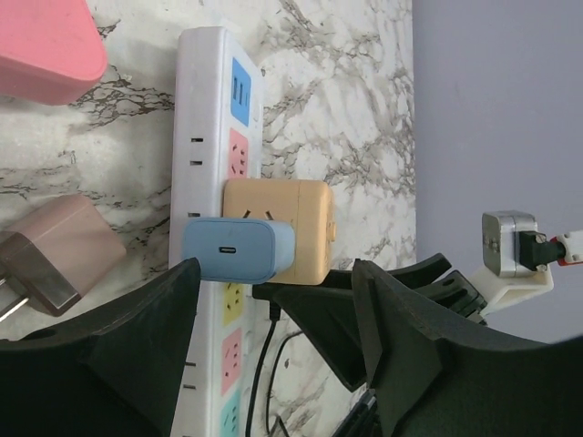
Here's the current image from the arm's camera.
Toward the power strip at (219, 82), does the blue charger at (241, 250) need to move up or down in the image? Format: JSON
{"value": "up"}
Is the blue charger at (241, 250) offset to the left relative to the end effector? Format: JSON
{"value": true}
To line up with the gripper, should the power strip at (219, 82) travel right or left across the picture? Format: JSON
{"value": "right"}
